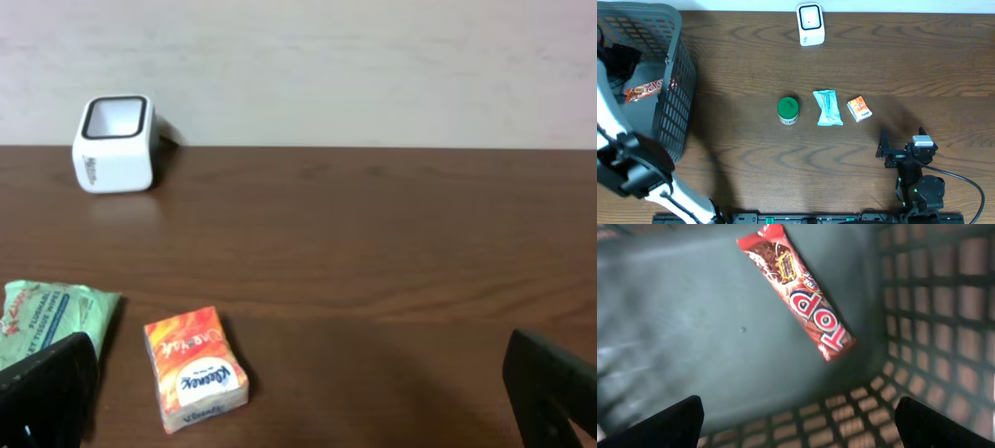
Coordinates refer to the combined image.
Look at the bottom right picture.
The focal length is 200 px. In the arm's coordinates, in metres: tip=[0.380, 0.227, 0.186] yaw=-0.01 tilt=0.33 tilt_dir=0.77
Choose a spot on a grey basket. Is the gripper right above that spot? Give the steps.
Grey basket: pixel (945, 317)
Where the gripper would land: (765, 334)
Offset right in the image ~ 0.171 m
Offset up in the image ~ 0.030 m
Image right, in the arm's axes = (cos(yaw), sin(yaw)) = (cos(-0.01), sin(-0.01)) = (1.000, -0.010)
Image up, in the arm's axes = (-sin(yaw), cos(yaw)) = (0.010, 1.000)
Move = offset right * image right + offset up * image up = 0.171 * (1.000, -0.010) + 0.030 * (0.010, 1.000) = (0.171, 0.028) m
Target = tip + move = (0.380, 0.227) + (0.171, 0.028) = (0.551, 0.255) m
Distance to move = sqrt(0.171**2 + 0.028**2) = 0.173 m
Lined up (within 0.02 m)? 0.173 >= 0.02, so no
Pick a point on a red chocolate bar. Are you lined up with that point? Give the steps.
Red chocolate bar: pixel (799, 289)
Where the gripper would land: (765, 334)
Offset right in the image ~ 0.038 m
Offset up in the image ~ 0.054 m
Image right, in the arm's axes = (cos(yaw), sin(yaw)) = (cos(-0.01), sin(-0.01)) = (1.000, -0.010)
Image up, in the arm's axes = (-sin(yaw), cos(yaw)) = (0.010, 1.000)
Move = offset right * image right + offset up * image up = 0.038 * (1.000, -0.010) + 0.054 * (0.010, 1.000) = (0.039, 0.054) m
Target = tip + move = (0.380, 0.227) + (0.039, 0.054) = (0.419, 0.281) m
Distance to move = sqrt(0.039**2 + 0.054**2) = 0.067 m
Lined up (within 0.02 m)? 0.067 >= 0.02, so no
